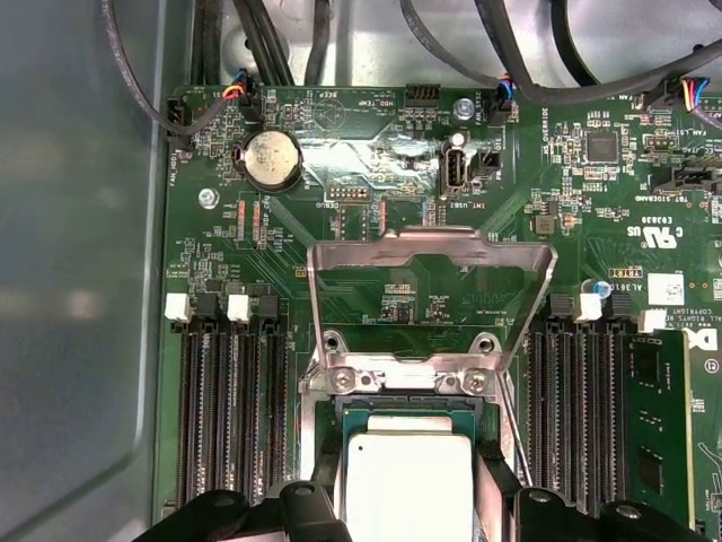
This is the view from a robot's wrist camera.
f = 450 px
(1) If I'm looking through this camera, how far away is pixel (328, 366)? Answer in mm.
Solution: Close to 157 mm.
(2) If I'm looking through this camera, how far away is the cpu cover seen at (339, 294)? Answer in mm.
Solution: Close to 163 mm.
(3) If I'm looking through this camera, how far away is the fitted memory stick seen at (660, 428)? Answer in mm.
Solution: Close to 137 mm.
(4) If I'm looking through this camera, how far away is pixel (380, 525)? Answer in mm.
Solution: Close to 142 mm.
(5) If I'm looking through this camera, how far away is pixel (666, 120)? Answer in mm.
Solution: Close to 167 mm.
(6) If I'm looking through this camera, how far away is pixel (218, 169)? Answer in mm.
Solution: Close to 167 mm.
